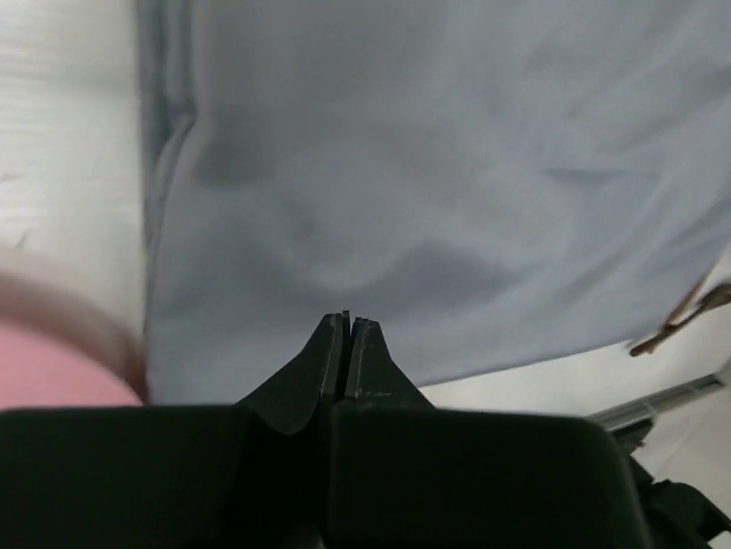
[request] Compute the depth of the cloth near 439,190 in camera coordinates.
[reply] 9.7 inches.
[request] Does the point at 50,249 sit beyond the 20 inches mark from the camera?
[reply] No.
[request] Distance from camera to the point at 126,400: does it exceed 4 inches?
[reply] Yes.
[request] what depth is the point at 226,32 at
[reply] 6.4 inches.
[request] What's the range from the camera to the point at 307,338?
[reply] 10.4 inches.
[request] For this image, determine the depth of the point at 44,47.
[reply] 5.8 inches.
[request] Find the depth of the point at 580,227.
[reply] 12.7 inches.
